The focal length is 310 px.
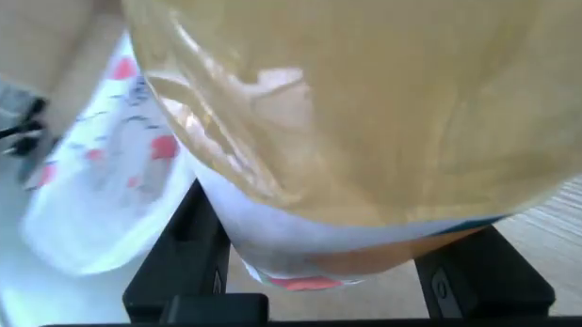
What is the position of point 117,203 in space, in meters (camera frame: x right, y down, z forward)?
(-0.204, 0.047, 0.358)

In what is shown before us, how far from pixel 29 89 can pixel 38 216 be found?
1.145ft

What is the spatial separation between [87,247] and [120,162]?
0.102 m

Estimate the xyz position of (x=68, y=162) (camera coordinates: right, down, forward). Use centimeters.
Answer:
(-25.2, -0.2, 34.3)

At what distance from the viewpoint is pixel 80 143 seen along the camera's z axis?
346mm

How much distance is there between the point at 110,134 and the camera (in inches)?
14.12

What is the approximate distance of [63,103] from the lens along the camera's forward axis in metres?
0.481

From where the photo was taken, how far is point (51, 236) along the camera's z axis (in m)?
0.328

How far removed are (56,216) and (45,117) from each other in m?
0.253

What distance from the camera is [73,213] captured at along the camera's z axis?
344 millimetres

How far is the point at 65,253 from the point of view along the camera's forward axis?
328 mm

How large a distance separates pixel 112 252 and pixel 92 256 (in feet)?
0.068

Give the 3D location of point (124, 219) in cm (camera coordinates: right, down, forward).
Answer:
(-19.1, 6.4, 35.0)

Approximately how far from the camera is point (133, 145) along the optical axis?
0.365 metres

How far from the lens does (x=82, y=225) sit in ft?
1.130

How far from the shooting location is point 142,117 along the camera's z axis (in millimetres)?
369

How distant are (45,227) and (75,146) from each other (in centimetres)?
9.4
